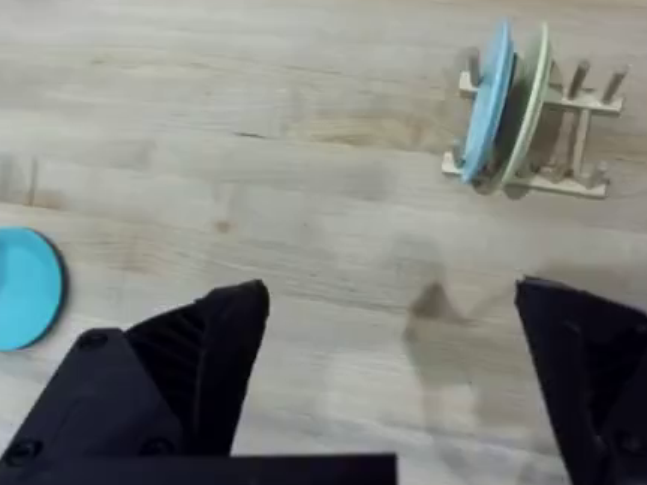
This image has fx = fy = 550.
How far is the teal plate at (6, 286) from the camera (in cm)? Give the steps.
True size: about 11.6 cm
Edges: (9, 228), (9, 351)
Apparent size = 351 - 228 = 123 px
Depth = focal length * true size / apparent size = 550 * 11.6 / 123 = 51.9 cm
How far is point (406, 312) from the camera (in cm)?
45.1
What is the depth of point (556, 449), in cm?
42.2
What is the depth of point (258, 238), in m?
0.479
